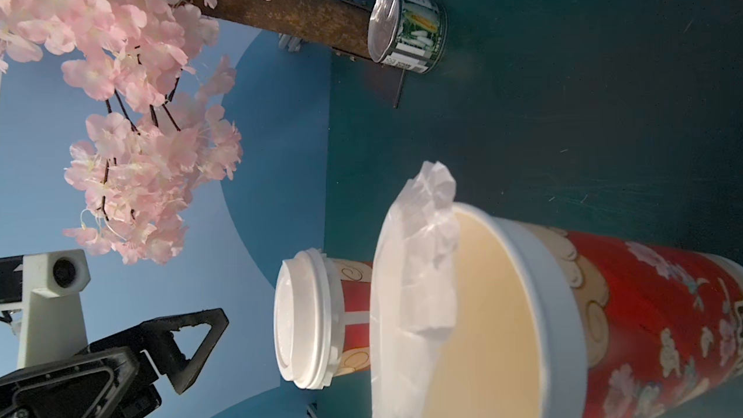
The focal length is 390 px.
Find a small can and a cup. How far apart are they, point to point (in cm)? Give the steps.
Small can: pixel (406, 18), depth ~ 41.0 cm
Cup: pixel (319, 287), depth ~ 25.4 cm
Offset across the image ~ 24.8 cm
Depth offset = 41.0 - 25.4 = 15.6 cm
Total distance = sqrt(offset across the image**2 + depth offset**2) = sqrt(24.8**2 + 15.6**2) = 29.3 cm
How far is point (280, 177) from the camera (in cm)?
76.7
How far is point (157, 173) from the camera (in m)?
0.394
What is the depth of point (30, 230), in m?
0.605
